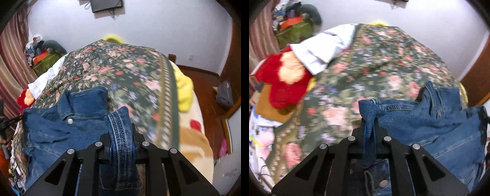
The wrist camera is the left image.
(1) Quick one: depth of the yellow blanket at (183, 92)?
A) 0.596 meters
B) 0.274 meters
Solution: B
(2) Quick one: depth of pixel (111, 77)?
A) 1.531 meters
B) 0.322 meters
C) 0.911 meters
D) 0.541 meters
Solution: B
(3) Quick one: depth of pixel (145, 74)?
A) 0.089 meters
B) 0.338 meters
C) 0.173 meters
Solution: B
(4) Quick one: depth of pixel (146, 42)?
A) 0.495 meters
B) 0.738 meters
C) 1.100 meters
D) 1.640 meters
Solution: C
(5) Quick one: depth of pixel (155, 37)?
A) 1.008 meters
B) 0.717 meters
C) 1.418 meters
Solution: A
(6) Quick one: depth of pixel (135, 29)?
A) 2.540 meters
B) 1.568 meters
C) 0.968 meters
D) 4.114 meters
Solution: C
